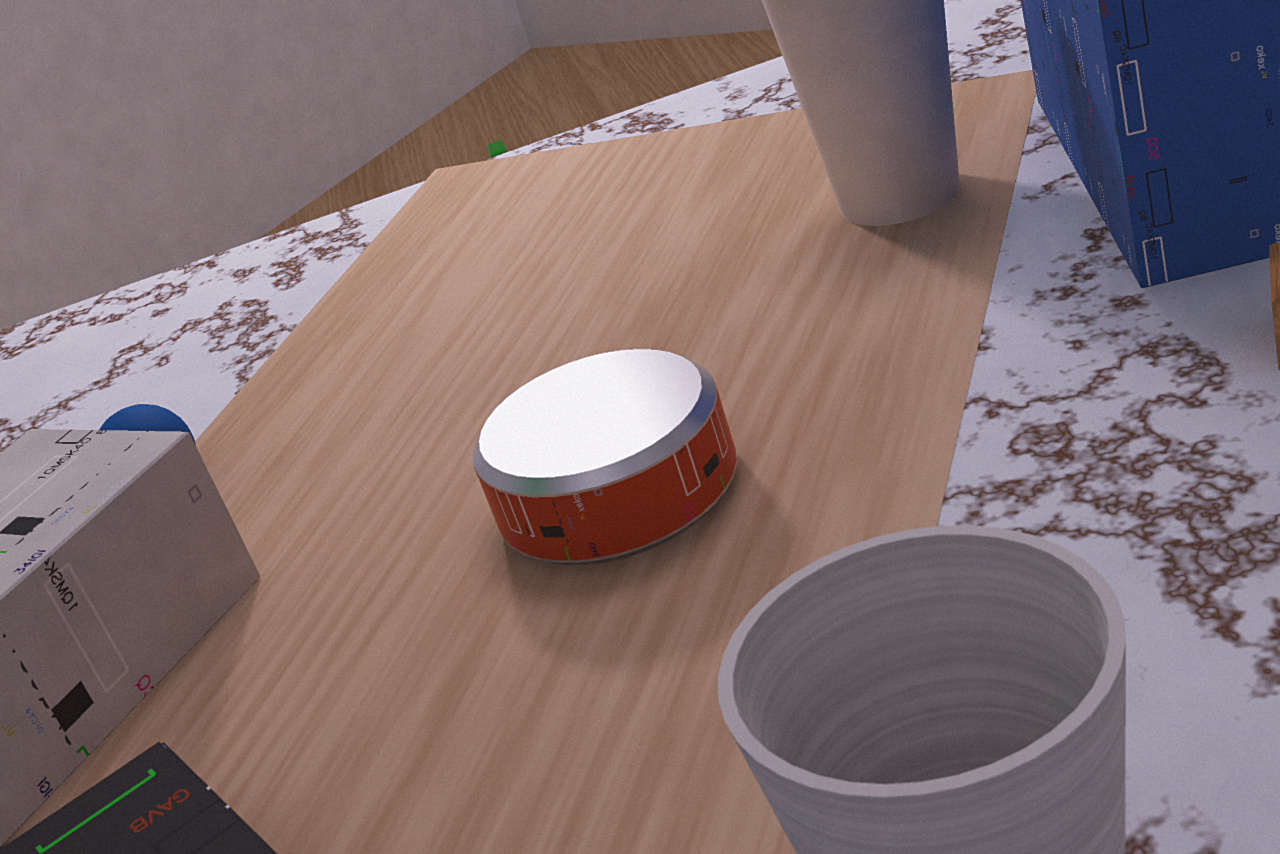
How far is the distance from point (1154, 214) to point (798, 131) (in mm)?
267

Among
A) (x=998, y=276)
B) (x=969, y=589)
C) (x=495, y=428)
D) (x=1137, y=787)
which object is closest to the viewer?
(x=969, y=589)

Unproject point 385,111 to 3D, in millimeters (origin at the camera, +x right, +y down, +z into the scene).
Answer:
(-590, -731, 3775)

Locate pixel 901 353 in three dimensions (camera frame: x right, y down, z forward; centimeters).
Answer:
(9.4, -2.6, 58.6)

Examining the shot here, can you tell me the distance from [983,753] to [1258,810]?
0.215 ft

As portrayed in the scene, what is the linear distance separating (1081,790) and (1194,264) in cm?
32.7

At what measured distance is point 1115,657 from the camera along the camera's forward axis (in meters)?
0.293

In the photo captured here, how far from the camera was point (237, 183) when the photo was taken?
3452 millimetres

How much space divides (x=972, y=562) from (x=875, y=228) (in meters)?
0.360

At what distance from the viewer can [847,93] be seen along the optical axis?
0.645 m

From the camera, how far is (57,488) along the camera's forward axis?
540mm

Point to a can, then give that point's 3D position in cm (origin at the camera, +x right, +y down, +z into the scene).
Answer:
(605, 457), at (-1.1, 1.0, 51.2)

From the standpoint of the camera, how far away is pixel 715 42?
376.4cm

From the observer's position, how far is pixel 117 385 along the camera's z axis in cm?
77.2

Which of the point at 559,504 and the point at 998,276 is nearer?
the point at 559,504

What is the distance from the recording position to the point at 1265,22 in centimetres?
52.7

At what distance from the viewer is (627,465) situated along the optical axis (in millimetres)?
507

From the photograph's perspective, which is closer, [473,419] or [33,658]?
[33,658]
